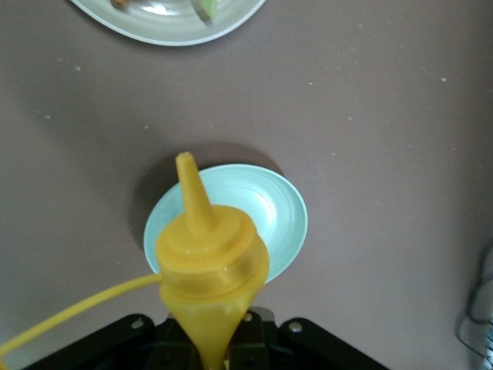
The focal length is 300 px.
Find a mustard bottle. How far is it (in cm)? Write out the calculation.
Location: (211, 250)
Endpoints: (156, 251), (266, 277)
Size in the image = sqrt((266 - 156)**2 + (277 - 251)**2) = 113 px
True size ~ 4.1 cm
Distance from the camera = focal length * true size / size in the image = 300 * 4.1 / 113 = 10.9 cm
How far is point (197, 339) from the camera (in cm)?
10.0
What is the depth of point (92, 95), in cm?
27.7
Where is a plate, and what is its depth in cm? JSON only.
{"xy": [254, 189], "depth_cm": 35.7}
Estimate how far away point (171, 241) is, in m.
0.105
